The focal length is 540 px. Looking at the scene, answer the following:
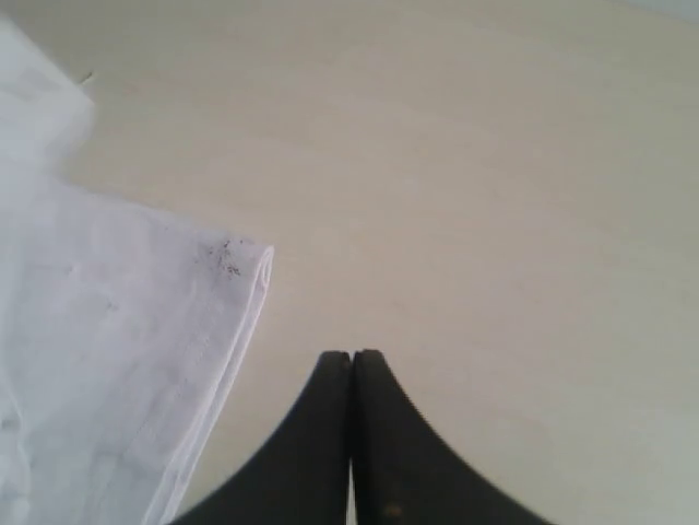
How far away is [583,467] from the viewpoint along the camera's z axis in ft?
0.840

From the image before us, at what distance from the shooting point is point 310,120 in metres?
0.305

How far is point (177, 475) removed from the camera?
0.237 meters

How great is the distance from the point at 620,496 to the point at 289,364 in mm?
166

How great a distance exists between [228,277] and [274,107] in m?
0.102

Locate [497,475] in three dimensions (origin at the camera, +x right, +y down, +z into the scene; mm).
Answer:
(69, 108, 251)

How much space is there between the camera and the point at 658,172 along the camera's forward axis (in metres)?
0.316

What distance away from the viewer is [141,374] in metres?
0.249

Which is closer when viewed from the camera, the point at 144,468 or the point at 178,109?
the point at 144,468

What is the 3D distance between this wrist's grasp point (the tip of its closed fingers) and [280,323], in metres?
0.149

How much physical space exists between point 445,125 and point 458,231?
0.066 meters

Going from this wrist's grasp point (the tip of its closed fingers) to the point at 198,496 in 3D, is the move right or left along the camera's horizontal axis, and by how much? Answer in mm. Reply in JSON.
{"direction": "left", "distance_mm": 67}

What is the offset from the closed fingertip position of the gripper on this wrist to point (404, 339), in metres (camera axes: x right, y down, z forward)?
(0.027, 0.015, 0.148)

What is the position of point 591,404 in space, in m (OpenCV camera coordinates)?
(0.119, 0.079, 0.266)

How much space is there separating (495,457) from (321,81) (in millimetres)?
220

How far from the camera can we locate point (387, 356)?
265 mm

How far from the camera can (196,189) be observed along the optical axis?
0.283 meters

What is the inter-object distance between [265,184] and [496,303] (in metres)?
0.137

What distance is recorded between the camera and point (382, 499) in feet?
0.215

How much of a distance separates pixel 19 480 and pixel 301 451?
0.209 meters

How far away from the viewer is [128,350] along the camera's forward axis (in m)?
0.248

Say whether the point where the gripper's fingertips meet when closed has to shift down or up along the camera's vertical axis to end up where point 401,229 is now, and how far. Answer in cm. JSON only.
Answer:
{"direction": "up", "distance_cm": 4.1}

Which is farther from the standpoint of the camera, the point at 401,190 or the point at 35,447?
the point at 401,190

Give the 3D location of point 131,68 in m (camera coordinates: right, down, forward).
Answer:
(-0.121, -0.097, 0.304)
